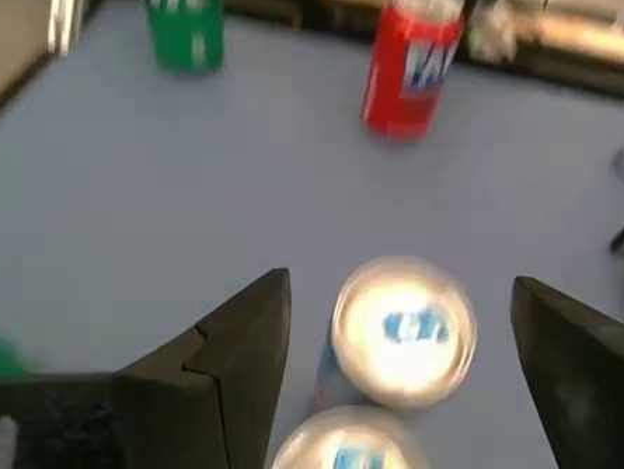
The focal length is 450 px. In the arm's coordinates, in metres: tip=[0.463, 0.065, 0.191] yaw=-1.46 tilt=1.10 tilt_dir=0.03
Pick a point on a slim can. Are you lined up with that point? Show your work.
Slim can: pixel (401, 343)
Spot straight below the gripper: (371, 382)
Offset right in the image ≈ 0.010 m
Offset up in the image ≈ 0.014 m
Image right, in the arm's axes = (cos(yaw), sin(yaw)) = (cos(-1.46), sin(-1.46)) = (0.111, -0.994)
Image up, in the arm's axes = (-sin(yaw), cos(yaw)) = (0.994, 0.111)
Move = offset right × image right + offset up × image up = 0.010 × (0.111, -0.994) + 0.014 × (0.994, 0.111) = (0.015, -0.008) m
Goal = tip + move = (0.463, 0.065) + (0.015, -0.008) = (0.478, 0.057) m
Length of the move = √(0.015² + (-0.008)²) = 0.017 m
Lined up (within 0.02 m)? 0.017 < 0.02, so yes
